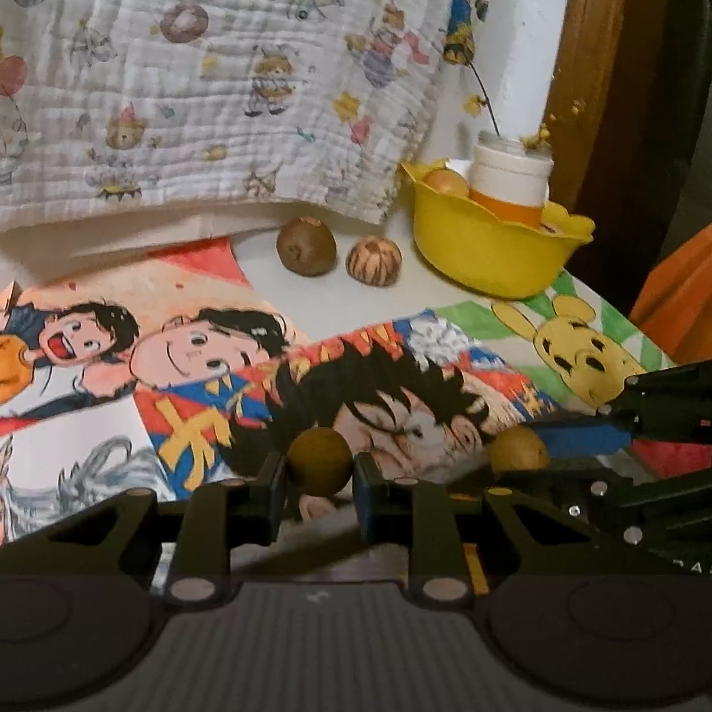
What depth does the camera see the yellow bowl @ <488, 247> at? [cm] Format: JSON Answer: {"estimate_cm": 37.0}
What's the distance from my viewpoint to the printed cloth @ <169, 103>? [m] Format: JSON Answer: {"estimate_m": 0.263}
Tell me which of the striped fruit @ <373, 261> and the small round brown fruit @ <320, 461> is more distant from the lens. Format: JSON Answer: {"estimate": "striped fruit"}
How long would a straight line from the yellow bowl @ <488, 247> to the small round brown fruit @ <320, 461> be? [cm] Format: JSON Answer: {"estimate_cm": 30.8}
